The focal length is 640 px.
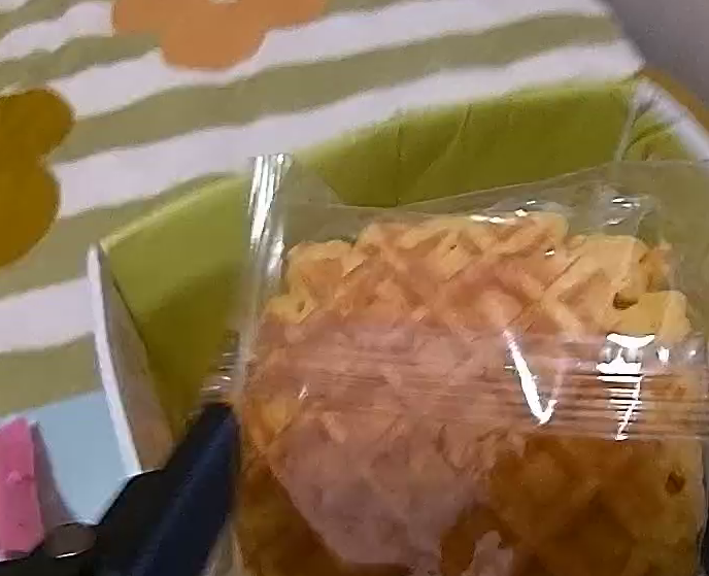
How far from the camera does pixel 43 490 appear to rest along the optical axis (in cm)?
26.9

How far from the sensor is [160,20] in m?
0.729

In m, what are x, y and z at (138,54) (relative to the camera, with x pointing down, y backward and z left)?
(-0.274, -0.701, 0.269)

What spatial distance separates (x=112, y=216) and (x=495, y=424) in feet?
1.868

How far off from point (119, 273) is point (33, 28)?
71.4 cm

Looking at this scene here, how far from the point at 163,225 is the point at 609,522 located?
0.175 metres

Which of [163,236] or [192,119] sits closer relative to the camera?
[163,236]

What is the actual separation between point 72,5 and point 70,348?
50.8 cm

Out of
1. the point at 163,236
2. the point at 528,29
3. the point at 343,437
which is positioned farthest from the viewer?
the point at 528,29

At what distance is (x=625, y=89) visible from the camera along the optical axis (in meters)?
0.259

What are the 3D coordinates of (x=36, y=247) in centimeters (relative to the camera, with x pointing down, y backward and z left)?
(-3.4, -56.4, 31.3)

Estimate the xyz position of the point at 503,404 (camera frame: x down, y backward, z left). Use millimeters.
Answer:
(17, -89, -21)

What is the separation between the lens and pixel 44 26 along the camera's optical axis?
0.726 m

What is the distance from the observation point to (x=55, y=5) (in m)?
0.747

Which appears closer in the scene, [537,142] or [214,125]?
[537,142]

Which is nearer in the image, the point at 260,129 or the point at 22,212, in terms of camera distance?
the point at 22,212

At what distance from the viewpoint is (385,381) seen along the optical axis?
0.097 meters

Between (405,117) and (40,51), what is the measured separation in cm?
66.8

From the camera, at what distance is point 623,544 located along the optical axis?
7.9cm

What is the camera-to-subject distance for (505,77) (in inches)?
27.20

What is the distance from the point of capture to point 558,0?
765mm

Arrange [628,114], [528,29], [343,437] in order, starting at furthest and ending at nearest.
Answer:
[528,29] → [628,114] → [343,437]

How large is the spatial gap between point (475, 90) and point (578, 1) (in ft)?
0.826
